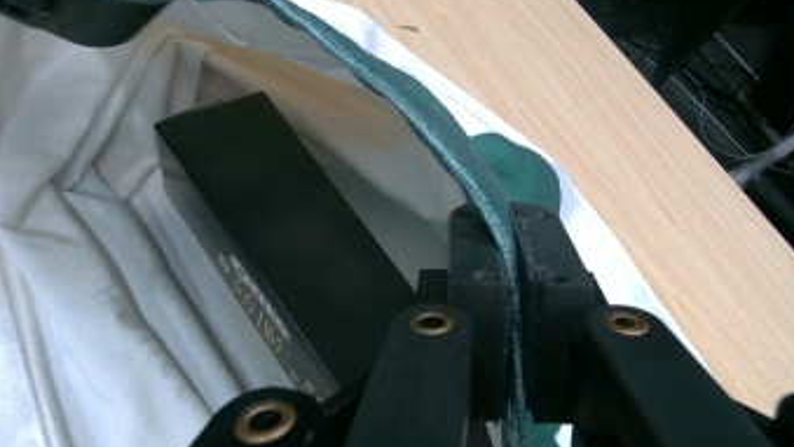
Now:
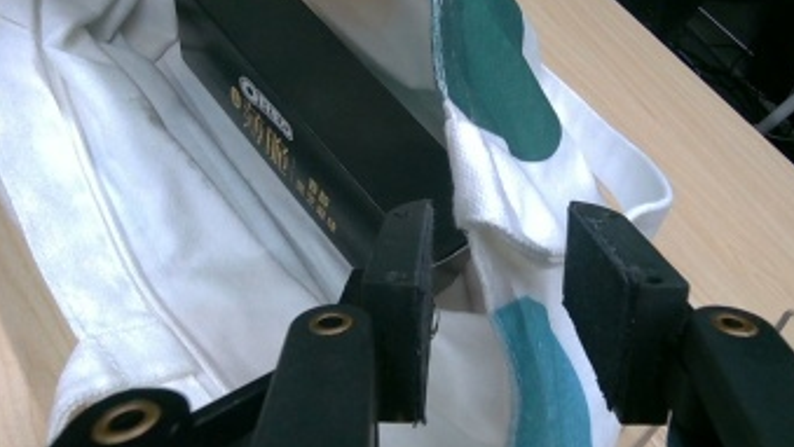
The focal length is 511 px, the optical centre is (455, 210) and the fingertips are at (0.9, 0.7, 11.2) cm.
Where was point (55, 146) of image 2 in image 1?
out of view
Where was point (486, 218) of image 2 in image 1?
out of view
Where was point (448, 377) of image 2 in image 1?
out of view
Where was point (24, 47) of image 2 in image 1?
out of view
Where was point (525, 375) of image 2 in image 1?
out of view
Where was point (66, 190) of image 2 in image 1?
[6, 431]
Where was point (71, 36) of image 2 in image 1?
[28, 203]
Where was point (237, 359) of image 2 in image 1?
out of view
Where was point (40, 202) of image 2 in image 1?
out of view
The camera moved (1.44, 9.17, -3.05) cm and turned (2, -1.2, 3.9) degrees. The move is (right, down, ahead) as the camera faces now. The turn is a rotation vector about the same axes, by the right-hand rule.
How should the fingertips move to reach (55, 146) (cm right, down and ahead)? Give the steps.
Match in image 1: out of view, so can't triangulate
Depth by eye ≈ 19.8 cm
Right of the camera ≈ -15.7 cm
Down from the camera ≈ -2.5 cm
Offset = (right, down, depth) - fingertips = (-15.7, -2.5, 19.8) - (0.9, 0.7, 11.2) = (-16.6, -3.2, 8.6) cm
Would closing now pinch that exact spot? no
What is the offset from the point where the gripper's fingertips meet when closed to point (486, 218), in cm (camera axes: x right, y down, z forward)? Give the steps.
Match in image 1: out of view, so can't triangulate
Depth by eye ≈ 11.7 cm
Right of the camera = (x - centre x) · depth / focal length = (486 - 455) · 11.7 / 511 = 0.7 cm
Down from the camera = (y - centre y) · depth / focal length = (218 - 210) · 11.7 / 511 = 0.2 cm
Offset = (right, down, depth) - fingertips = (0.7, 0.2, 11.7) - (0.9, 0.7, 11.2) = (-0.2, -0.5, 0.5) cm
Would closing now pinch that exact spot? maybe
